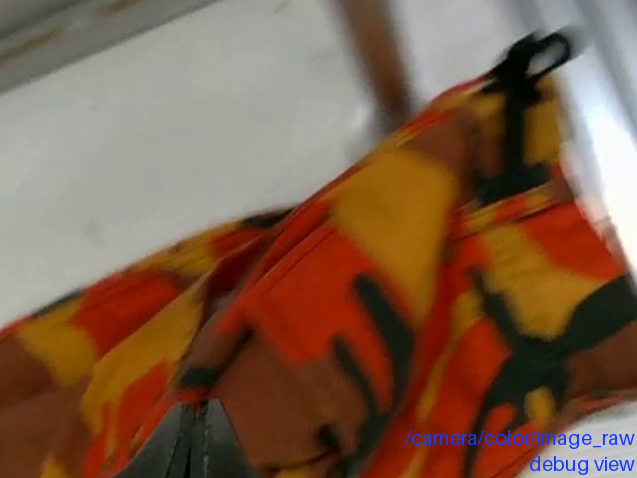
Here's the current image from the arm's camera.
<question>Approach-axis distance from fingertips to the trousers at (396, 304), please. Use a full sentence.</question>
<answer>Looking down the gripper's axis, the fingertips are behind the trousers at (396, 304) by 4.0 inches.</answer>
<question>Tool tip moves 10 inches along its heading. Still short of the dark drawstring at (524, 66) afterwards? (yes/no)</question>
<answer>no</answer>
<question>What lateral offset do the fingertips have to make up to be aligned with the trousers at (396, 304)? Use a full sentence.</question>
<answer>With respect to the gripper tips, the lateral displacement of the trousers at (396, 304) is 2.9 inches right.</answer>
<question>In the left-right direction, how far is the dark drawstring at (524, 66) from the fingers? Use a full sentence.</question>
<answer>I need to move sideways to line up with the dark drawstring at (524, 66), and the move is 5.3 inches right.</answer>
